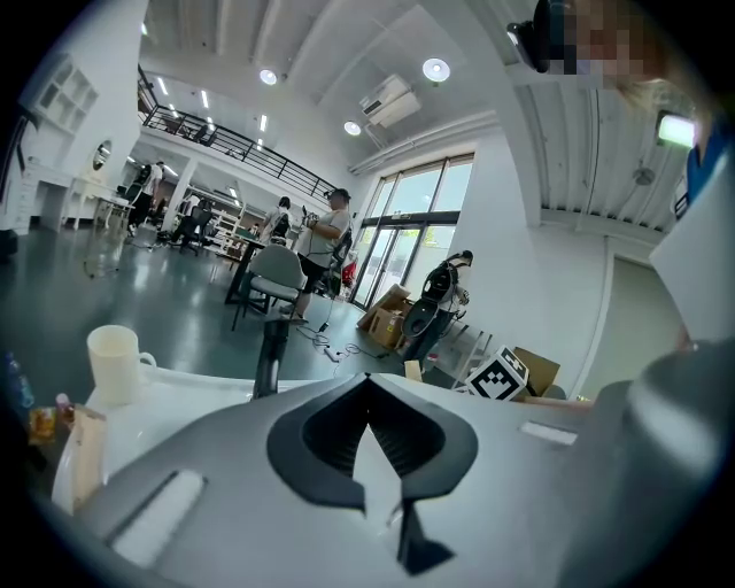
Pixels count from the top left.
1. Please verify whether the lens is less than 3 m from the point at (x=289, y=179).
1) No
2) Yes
1) No
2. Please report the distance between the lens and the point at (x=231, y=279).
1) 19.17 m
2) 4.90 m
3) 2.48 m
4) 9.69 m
3) 2.48 m
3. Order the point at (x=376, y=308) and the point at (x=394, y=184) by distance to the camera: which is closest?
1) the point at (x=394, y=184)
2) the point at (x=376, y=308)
2) the point at (x=376, y=308)
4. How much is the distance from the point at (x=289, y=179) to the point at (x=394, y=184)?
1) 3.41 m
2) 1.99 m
1) 3.41 m
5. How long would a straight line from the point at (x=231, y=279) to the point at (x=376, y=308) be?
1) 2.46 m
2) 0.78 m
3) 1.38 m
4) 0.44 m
1) 2.46 m
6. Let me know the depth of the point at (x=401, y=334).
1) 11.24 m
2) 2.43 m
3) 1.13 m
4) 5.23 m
2) 2.43 m
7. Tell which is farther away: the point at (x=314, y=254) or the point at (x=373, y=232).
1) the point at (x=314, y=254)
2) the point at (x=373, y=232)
2) the point at (x=373, y=232)
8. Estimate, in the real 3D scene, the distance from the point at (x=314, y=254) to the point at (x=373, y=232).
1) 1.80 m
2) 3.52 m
2) 3.52 m
